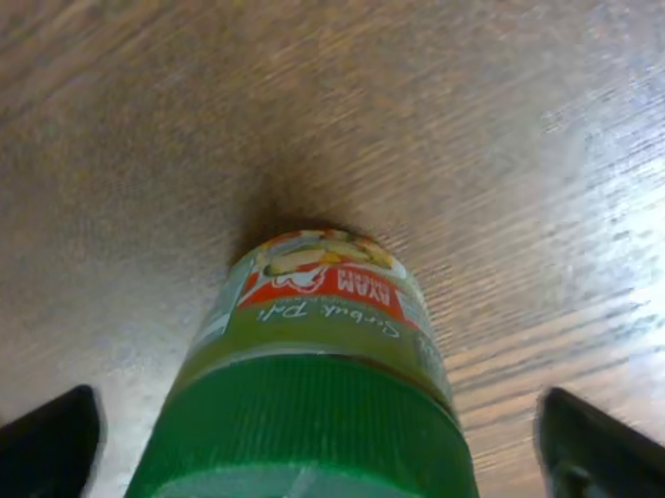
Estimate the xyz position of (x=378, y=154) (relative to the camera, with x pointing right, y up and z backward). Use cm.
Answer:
(1.3, 2.6, -12.5)

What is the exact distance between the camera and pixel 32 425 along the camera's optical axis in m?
0.073

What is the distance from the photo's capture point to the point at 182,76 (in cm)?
11.7

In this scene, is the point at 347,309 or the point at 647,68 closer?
the point at 347,309

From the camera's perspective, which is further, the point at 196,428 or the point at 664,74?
the point at 664,74

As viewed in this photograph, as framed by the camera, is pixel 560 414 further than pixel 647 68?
No

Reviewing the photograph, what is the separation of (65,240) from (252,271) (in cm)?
7.0

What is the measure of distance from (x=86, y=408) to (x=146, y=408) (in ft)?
0.290

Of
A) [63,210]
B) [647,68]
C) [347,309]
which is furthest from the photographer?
[63,210]

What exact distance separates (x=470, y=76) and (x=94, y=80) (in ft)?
0.326

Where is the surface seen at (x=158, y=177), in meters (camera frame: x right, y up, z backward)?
(-0.051, 0.021, -0.130)

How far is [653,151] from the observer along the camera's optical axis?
123 mm

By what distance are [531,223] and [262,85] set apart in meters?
0.086

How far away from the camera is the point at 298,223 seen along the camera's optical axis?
135mm

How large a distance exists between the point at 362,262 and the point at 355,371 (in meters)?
0.040

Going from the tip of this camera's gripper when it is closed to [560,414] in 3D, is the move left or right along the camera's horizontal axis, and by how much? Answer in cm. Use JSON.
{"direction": "right", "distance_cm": 4.8}

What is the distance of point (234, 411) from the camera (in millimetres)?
72

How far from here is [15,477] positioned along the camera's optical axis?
69 millimetres

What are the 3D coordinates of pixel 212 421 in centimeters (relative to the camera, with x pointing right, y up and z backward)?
(-1.9, -2.8, -7.2)

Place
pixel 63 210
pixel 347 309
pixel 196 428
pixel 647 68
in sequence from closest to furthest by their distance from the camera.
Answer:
pixel 196 428 < pixel 347 309 < pixel 647 68 < pixel 63 210

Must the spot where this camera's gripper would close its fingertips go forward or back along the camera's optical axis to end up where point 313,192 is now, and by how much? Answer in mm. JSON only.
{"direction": "forward", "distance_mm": 36}

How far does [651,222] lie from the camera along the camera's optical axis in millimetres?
132

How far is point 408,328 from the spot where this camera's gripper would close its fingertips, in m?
0.027

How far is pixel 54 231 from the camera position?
13.8cm

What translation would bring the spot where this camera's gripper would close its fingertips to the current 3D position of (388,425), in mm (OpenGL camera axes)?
(13, 7, 24)

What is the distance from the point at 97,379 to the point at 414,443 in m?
0.139

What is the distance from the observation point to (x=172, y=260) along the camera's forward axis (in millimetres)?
141
